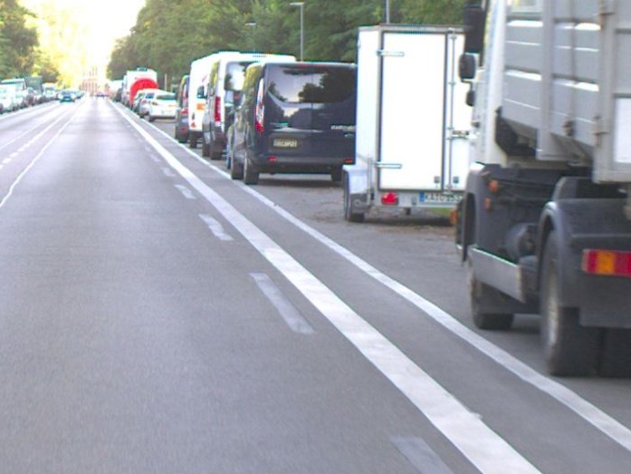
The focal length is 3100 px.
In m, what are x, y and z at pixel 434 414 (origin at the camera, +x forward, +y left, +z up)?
(14.87, -0.56, -0.84)

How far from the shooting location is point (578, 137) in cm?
1678

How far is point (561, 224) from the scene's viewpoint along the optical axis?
1953 centimetres

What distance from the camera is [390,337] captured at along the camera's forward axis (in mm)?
19632

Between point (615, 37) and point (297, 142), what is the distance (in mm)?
34467

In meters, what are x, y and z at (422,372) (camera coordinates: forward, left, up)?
(17.23, -0.59, -0.74)

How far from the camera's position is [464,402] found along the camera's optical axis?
1557cm

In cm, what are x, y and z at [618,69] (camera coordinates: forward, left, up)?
(1492, -145, 80)

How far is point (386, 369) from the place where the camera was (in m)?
17.3

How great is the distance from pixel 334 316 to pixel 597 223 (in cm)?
500

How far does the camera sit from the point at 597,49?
1582 centimetres

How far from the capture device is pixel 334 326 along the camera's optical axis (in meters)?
20.4

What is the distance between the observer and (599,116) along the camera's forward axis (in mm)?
15991

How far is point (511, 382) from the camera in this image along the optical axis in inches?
661
